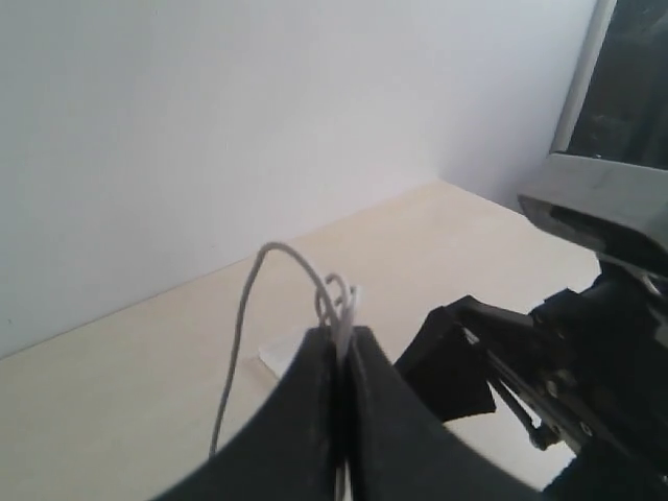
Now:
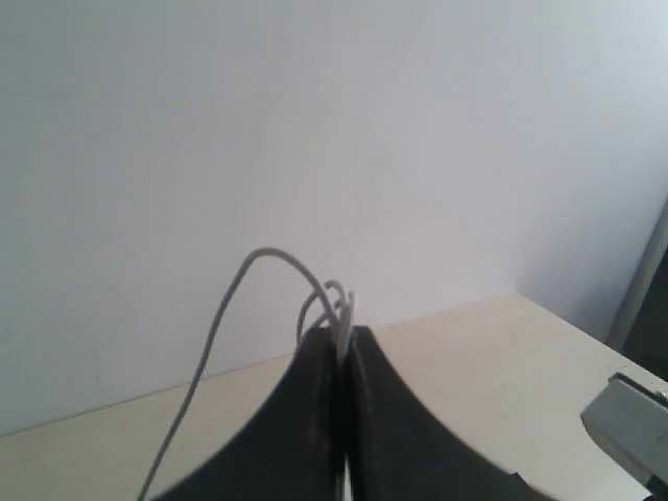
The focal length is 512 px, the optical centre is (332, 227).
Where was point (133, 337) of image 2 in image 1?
[41, 273]
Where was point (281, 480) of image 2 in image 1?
on the gripper
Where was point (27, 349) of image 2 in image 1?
out of view
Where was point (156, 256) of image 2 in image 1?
[45, 182]
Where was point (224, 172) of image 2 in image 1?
[105, 78]
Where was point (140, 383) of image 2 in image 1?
[62, 319]
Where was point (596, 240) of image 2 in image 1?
[512, 117]
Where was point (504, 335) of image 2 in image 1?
[432, 219]
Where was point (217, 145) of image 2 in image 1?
[89, 46]
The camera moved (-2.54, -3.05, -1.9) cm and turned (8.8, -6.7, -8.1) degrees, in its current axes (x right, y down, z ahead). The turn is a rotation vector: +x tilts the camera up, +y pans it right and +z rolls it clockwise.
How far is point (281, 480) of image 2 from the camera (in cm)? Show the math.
Same point in image 1: it moves with the camera, so can't triangulate
Depth ≈ 6.2 cm
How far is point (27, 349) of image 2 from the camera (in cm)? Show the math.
Same point in image 1: out of view, so can't triangulate
Depth ≈ 53.7 cm
